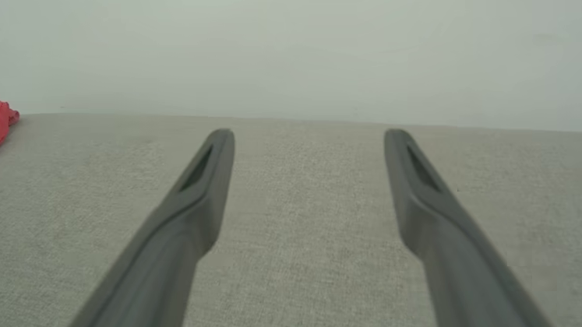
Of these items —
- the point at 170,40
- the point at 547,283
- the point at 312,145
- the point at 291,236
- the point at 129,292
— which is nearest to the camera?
the point at 129,292

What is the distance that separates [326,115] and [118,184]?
0.377 meters

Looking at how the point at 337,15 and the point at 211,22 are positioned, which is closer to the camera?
the point at 337,15

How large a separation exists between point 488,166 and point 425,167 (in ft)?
1.019

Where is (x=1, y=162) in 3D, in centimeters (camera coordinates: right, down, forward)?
(-34.8, -0.2, 46.5)

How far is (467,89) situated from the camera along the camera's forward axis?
1.878 ft

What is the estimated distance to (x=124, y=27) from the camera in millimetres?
692

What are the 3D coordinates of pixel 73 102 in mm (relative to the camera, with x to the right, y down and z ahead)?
(-473, -134, 830)

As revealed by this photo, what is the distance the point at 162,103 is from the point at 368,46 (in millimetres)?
422

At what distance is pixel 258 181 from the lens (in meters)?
0.368

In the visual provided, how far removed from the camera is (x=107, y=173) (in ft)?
1.356

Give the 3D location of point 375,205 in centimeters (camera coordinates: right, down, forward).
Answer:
(7.0, 3.4, 32.0)

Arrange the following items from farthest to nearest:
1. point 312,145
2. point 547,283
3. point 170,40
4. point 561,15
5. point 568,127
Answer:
point 170,40, point 568,127, point 561,15, point 312,145, point 547,283

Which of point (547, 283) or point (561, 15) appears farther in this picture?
point (561, 15)

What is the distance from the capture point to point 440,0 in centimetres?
51.6

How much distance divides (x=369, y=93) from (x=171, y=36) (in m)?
0.369

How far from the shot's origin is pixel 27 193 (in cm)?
39.5

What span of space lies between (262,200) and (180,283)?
26.5 cm

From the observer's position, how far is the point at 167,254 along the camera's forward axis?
0.077 m

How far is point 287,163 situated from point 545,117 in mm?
433

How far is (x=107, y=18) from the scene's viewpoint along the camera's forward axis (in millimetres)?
692

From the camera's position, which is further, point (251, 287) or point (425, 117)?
point (425, 117)

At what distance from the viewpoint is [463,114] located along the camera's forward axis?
1.951 ft
